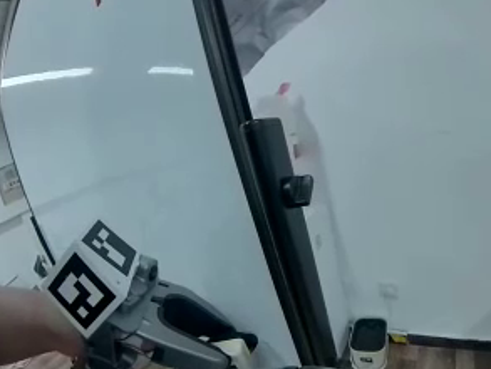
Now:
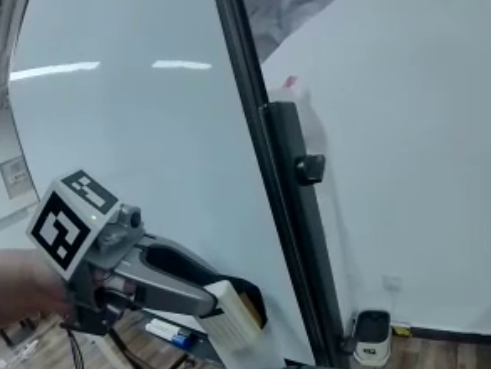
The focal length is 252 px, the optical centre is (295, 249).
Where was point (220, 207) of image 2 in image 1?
[205, 227]
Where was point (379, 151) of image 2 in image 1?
[374, 159]
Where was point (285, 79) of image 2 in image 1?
[278, 86]
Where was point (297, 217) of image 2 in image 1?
[283, 238]
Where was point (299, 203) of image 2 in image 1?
[285, 225]
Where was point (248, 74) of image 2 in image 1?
[229, 89]
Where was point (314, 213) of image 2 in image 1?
[301, 233]
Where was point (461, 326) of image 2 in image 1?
[459, 332]
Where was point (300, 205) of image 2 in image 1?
[286, 226]
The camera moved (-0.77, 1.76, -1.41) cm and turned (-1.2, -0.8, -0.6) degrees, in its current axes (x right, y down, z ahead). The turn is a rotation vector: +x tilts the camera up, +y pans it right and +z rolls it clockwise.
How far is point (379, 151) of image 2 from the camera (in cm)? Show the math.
Same point in image 1: (374, 159)
Lens distortion: too large to triangulate
Depth by eye ≈ 97.2 cm
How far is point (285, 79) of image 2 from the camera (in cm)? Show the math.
Same point in image 1: (278, 86)
Lens distortion: too large to triangulate
Depth by eye ≈ 99.3 cm
